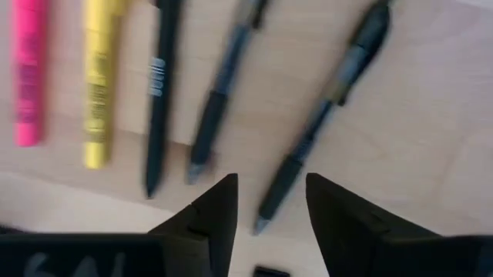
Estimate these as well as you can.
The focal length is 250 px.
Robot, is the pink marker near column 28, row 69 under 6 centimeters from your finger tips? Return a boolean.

false

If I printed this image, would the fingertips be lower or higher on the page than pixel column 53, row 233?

higher

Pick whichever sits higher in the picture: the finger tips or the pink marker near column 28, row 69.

the pink marker near column 28, row 69

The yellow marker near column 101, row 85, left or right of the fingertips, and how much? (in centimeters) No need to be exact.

9 centimeters to the left

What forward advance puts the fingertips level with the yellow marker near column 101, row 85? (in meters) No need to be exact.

0.03 meters

